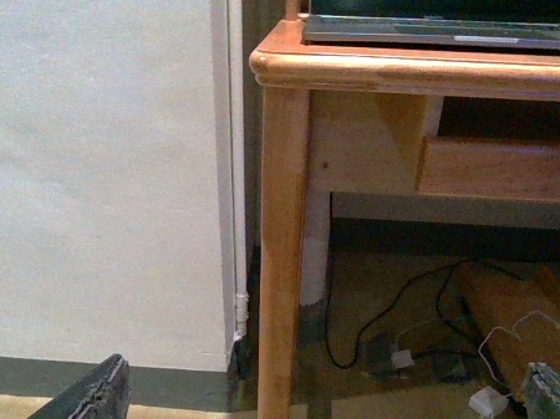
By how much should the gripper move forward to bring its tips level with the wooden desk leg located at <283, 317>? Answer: 13.9 in
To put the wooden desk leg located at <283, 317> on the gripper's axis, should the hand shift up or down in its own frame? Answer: down
